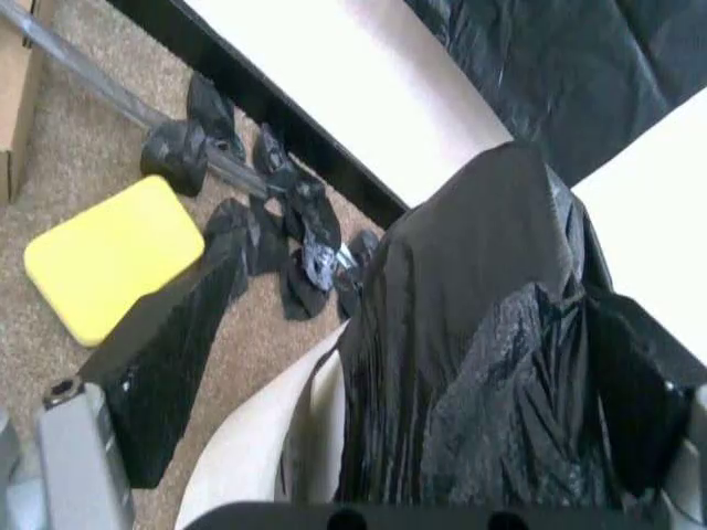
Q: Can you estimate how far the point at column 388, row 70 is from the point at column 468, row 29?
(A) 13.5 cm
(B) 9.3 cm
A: (B)
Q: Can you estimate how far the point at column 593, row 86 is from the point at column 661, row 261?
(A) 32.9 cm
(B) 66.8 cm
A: (A)
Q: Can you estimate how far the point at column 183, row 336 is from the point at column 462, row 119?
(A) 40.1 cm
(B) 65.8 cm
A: (A)
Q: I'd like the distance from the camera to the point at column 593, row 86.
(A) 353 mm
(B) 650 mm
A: (A)
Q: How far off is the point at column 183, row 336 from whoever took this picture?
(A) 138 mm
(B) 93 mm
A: (B)
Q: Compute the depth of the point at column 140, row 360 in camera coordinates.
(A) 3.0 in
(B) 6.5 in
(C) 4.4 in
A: (A)
